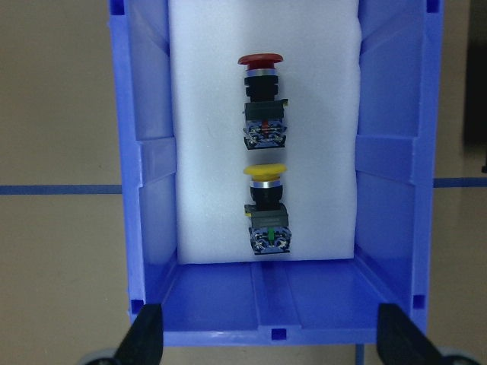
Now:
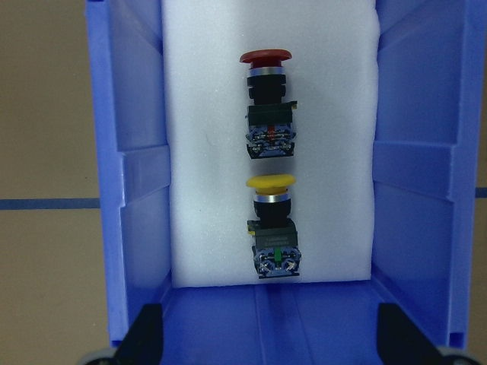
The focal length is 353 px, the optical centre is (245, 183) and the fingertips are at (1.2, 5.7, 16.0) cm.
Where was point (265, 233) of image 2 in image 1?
[260, 215]
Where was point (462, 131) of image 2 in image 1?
[422, 126]
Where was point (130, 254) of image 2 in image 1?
[146, 229]
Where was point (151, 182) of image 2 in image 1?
[161, 168]
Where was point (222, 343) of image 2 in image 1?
[223, 310]
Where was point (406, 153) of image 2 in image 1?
[382, 146]
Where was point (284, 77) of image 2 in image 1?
[276, 77]
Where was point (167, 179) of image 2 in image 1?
[174, 167]
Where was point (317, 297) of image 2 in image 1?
[306, 273]
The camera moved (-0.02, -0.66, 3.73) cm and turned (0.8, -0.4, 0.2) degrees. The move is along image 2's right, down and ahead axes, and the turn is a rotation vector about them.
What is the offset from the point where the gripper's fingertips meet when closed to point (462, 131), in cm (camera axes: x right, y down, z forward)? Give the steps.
Same point in image 1: (422, 126)
Lens distortion: small
With the camera's turn undone = (422, 126) rotated by (-0.8, 0.4, -0.2) degrees = (425, 130)
Disparity in x = 425 - 462 = -37 px
Pixels from centre = 425 - 245 = 180 px
Depth = (focal length × move right - pixels from centre × move ahead) / disparity = (353 × (-0.02) - 180 × 3.73) / (-37) = (-7.06 - 671.4) / (-37) = -678.46 / (-37) = 18.3 cm
Right of the camera = (x - centre x) × depth / focal length = (462 - 245) × 18.3 / 353 = 11.2 cm
Down from the camera = (y - centre y) × depth / focal length = (131 - 183) × 18.3 / 353 = -2.7 cm
From the fingertips = (right, down, depth) - fingertips = (11.2, -2.7, 18.3) - (1.2, 5.7, 16.0) = (10.0, -8.4, 2.3) cm
Between the fingers? no
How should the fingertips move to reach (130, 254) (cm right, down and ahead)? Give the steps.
Same point in image 1: (146, 229)
Lens distortion: small
With the camera's turn undone = (146, 229) rotated by (-0.8, 0.4, -0.2) degrees = (149, 234)
Disparity in y = 234 - 254 = -20 px
Pixels from centre = 234 - 183 = 51 px
Depth = (focal length × move down - pixels from centre × move ahead) / disparity = (353 × (-0.66) - 51 × 3.73) / (-20) = (-232.98 - 190.23) / (-20) = -423.21 / (-20) = 21.2 cm
Right of the camera = (x - centre x) × depth / focal length = (130 - 245) × 21.2 / 353 = -6.9 cm
Down from the camera = (y - centre y) × depth / focal length = (254 - 183) × 21.2 / 353 = 4.3 cm
From the fingertips = (right, down, depth) - fingertips = (-6.9, 4.3, 21.2) - (1.2, 5.7, 16.0) = (-8.1, -1.4, 5.2) cm
Between the fingers? no
